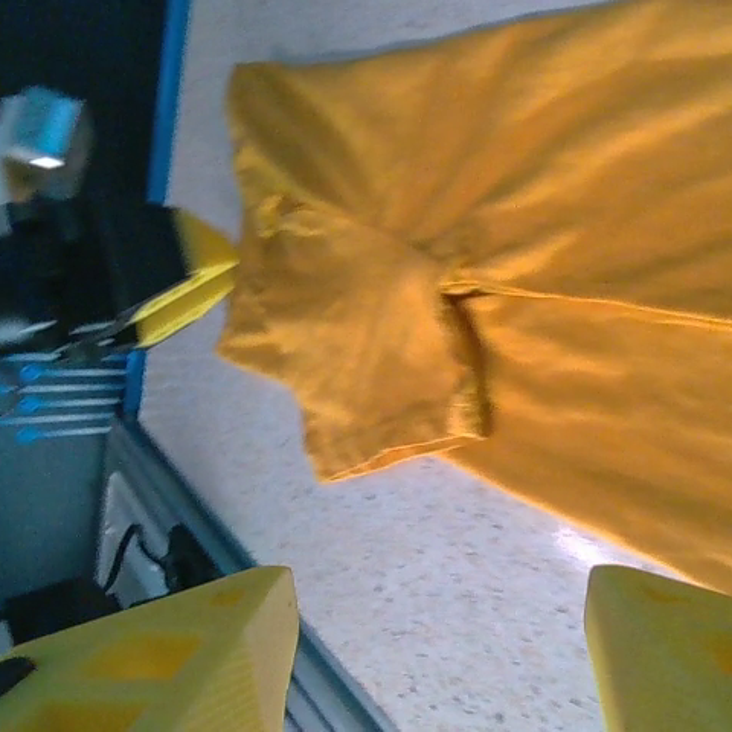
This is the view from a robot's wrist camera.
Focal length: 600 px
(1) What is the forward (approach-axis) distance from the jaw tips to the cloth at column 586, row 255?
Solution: 17.2 centimeters
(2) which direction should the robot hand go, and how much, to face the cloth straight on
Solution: right: 6.1 centimeters; up: 0.7 centimeters
